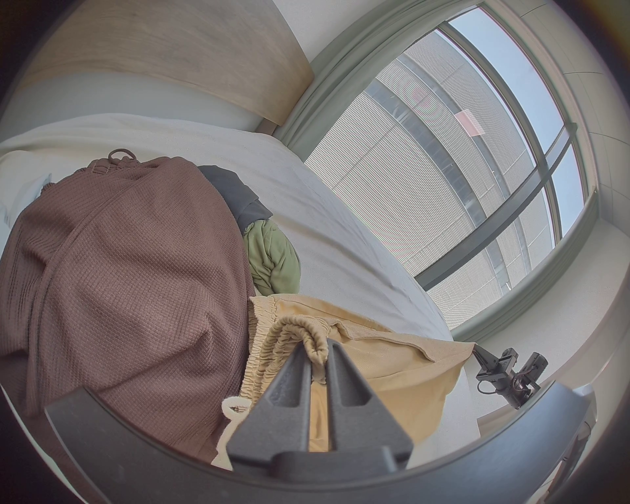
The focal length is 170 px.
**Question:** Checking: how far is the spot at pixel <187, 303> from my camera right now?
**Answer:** 11 centimeters

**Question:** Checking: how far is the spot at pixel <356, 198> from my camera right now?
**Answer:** 117 centimeters

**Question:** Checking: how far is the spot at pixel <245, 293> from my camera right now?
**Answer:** 18 centimeters

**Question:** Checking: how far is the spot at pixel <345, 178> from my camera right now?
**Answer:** 111 centimeters

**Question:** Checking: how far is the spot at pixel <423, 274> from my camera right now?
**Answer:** 130 centimeters

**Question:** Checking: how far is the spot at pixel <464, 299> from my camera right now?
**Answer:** 125 centimeters

